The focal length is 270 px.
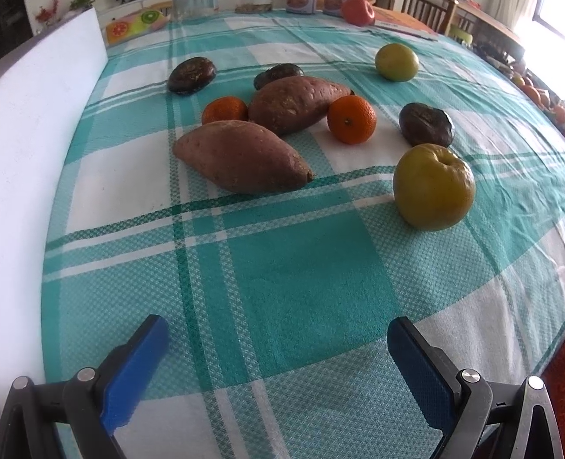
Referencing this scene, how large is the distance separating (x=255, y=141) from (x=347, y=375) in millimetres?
117

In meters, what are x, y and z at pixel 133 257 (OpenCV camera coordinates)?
(-0.078, 0.014, 0.125)

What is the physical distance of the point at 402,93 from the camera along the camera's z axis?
0.245 meters

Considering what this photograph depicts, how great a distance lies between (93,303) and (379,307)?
144 mm

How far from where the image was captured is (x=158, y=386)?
0.306 feet

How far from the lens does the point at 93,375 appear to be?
0.195 ft

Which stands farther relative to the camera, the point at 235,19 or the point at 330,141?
the point at 235,19

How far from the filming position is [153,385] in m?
0.093

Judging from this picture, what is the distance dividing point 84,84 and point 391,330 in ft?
1.145

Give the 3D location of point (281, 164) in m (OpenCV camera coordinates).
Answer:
(0.000, -0.032, 0.128)

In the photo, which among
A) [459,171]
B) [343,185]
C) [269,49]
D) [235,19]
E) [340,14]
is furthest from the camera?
[340,14]

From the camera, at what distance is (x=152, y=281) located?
0.391 feet

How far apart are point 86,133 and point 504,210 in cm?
36.3

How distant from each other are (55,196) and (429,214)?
24.2 cm

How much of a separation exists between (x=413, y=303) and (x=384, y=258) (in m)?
0.028

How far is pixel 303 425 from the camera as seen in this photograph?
0.296 ft

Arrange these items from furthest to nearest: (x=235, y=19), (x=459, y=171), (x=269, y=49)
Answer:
(x=235, y=19) > (x=269, y=49) > (x=459, y=171)

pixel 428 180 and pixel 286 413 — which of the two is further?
pixel 428 180

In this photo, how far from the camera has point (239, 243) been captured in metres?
0.134

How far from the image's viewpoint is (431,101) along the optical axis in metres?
0.247

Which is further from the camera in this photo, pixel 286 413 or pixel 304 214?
pixel 304 214

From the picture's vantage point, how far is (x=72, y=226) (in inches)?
5.15

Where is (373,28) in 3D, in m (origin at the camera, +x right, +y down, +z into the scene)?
(0.190, -0.417, 0.414)
